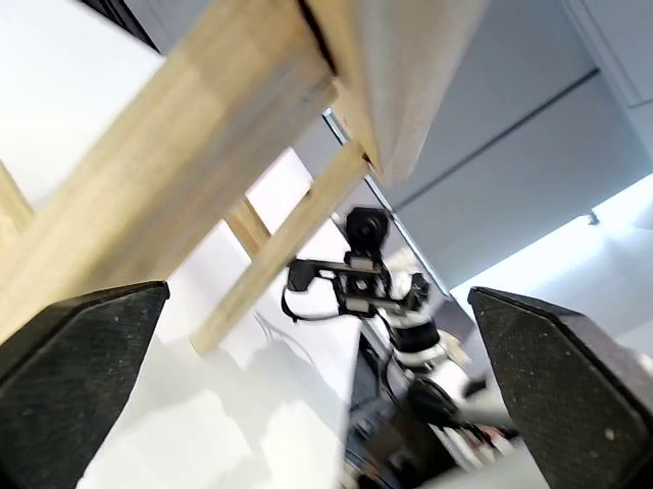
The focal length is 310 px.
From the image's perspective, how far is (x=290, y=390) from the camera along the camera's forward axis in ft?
1.184

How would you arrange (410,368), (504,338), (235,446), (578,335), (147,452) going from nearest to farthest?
(578,335) < (504,338) < (147,452) < (235,446) < (410,368)

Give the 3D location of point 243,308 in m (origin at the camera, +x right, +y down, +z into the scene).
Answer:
(-0.073, 0.036, 0.273)

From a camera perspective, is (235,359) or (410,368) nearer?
(235,359)

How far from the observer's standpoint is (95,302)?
69 mm

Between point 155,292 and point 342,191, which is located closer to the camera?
point 155,292

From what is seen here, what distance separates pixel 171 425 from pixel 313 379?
0.727ft

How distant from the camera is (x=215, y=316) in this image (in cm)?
27.5

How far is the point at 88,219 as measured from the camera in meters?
0.104

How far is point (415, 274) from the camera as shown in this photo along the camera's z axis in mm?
357

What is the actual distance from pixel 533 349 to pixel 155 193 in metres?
0.117

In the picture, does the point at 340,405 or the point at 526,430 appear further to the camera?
the point at 340,405

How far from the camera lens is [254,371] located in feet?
1.066

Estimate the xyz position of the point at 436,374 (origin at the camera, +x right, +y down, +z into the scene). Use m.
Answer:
(0.142, 0.139, 0.402)

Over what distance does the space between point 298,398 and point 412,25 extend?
1.192ft

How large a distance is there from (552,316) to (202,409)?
0.256 meters

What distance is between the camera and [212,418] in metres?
0.252

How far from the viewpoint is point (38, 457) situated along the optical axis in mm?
52

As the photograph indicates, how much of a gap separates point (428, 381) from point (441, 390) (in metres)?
0.019

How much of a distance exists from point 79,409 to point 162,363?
0.198 meters

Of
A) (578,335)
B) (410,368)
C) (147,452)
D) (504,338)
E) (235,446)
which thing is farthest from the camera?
(410,368)

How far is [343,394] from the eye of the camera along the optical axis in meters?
0.469

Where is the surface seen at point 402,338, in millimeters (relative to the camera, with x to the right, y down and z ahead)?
(97, 91, 393)
